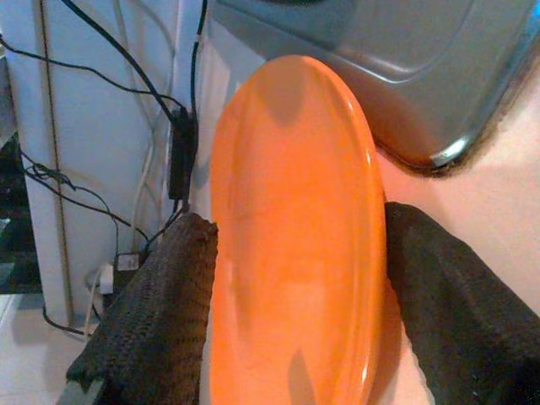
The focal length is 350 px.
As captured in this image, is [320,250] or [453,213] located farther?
[320,250]

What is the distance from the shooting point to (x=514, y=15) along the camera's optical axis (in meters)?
0.07

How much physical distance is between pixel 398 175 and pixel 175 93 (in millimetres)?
460

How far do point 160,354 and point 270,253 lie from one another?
0.14 metres

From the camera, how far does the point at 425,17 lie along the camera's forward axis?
3.71 inches

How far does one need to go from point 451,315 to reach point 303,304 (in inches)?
3.71

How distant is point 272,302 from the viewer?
190 millimetres

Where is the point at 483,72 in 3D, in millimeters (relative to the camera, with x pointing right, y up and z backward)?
(48, 32, -77)

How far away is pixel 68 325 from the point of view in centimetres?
68.5

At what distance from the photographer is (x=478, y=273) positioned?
0.07m

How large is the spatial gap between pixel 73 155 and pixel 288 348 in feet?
1.56

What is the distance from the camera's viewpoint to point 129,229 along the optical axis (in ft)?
1.95

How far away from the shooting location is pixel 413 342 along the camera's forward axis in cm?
8.3

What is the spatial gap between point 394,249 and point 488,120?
0.04 meters

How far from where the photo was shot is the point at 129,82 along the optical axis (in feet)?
1.48

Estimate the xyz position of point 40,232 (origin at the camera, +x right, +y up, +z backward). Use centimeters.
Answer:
(-38.0, -4.0, -54.3)

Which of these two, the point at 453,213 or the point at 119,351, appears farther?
the point at 453,213

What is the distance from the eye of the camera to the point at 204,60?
0.43 m

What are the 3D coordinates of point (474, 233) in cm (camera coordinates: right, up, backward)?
(4.7, -0.6, -7.9)

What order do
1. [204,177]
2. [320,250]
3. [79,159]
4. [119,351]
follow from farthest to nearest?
[79,159] > [204,177] > [320,250] > [119,351]

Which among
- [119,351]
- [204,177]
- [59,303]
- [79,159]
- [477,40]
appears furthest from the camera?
[59,303]

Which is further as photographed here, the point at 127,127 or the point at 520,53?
the point at 127,127

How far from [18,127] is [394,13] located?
1.670 ft
